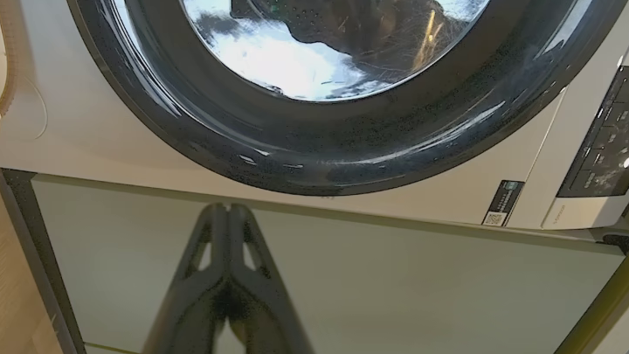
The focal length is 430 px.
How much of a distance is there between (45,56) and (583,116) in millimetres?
577

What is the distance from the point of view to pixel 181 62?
421mm

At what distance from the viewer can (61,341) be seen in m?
0.846

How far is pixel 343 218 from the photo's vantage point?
1.820ft

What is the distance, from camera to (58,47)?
0.441 metres

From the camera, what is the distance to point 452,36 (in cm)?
42.5

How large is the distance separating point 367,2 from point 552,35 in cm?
15.7

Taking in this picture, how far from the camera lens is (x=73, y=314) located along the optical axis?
74.3cm

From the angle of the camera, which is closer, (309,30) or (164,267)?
(309,30)

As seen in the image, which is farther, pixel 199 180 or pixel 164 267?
pixel 164 267

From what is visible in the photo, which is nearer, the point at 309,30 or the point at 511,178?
the point at 309,30

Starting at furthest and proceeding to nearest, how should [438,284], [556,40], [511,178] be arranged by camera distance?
[438,284]
[511,178]
[556,40]

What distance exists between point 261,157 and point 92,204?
29.2 cm

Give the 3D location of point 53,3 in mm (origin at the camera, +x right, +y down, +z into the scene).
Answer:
(-281, -189, 414)

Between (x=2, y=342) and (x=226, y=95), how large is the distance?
0.606 m

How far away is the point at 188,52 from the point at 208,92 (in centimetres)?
4.6

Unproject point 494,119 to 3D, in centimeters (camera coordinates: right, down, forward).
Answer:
(16.3, -5.3, 42.8)

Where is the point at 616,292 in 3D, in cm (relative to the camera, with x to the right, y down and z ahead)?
(36.8, 14.1, 60.0)

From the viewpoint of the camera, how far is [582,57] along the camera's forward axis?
1.294 feet

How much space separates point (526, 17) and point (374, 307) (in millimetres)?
416

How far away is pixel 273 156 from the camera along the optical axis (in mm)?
458

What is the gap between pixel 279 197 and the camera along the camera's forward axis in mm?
537

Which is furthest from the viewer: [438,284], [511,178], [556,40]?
[438,284]
